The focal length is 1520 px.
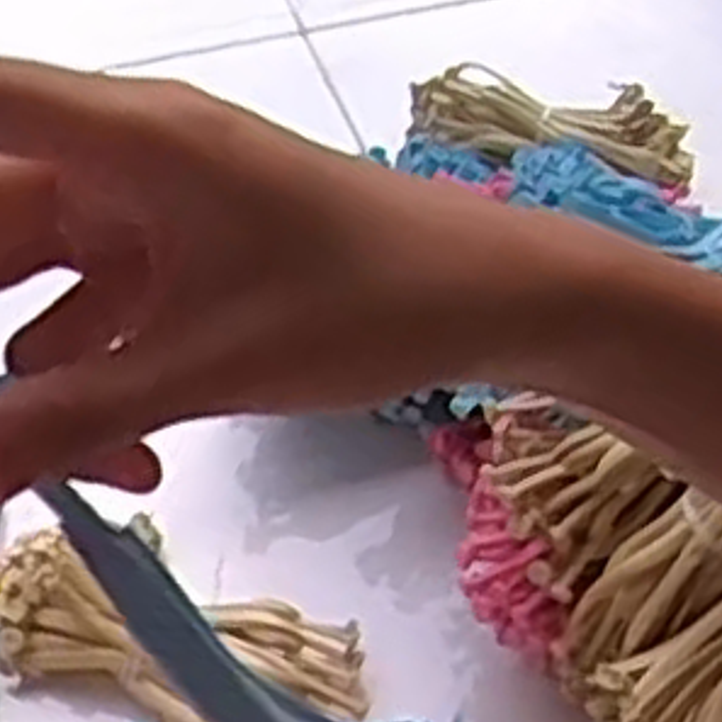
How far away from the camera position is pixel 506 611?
0.767m

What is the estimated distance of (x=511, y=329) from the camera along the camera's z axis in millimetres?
271

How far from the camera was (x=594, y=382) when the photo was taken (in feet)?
0.958

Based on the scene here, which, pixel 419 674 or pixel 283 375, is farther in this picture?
pixel 419 674

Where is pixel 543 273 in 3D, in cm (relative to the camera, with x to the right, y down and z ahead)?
(3.3, -1.6, 27.4)

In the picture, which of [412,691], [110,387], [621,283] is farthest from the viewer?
[412,691]

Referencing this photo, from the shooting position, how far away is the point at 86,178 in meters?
0.252

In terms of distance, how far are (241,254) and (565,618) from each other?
53.7 cm

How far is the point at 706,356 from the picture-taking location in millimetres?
291

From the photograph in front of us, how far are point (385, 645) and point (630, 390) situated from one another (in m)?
0.770

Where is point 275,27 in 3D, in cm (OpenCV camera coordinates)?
(-7.0, -27.4, 123.9)

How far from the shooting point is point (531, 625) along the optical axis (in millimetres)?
763

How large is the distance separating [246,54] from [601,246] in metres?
0.980

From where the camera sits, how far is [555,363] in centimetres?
28.4

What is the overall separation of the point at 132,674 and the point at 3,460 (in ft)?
1.941

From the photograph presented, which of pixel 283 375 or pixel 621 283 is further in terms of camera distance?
pixel 621 283

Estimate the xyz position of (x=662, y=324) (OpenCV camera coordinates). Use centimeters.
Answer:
(5.7, -0.7, 28.6)

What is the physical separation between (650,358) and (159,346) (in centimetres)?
9.5

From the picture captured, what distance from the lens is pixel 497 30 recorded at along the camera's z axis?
1.327 m

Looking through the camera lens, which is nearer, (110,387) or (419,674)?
(110,387)

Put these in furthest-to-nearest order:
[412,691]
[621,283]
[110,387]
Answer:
[412,691] → [621,283] → [110,387]

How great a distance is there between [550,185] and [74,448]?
2.113 ft

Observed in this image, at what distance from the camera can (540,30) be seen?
1332mm
